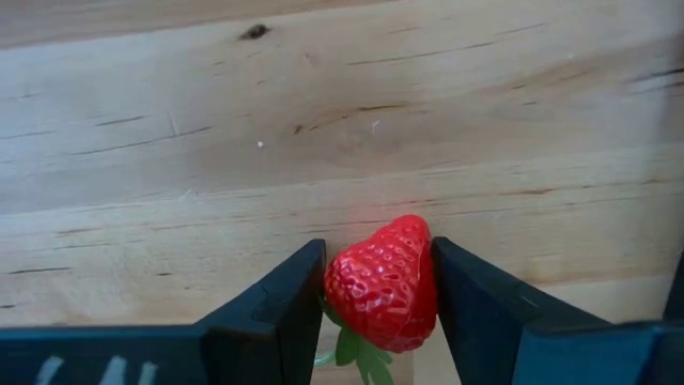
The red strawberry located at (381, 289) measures 0.03 m across.
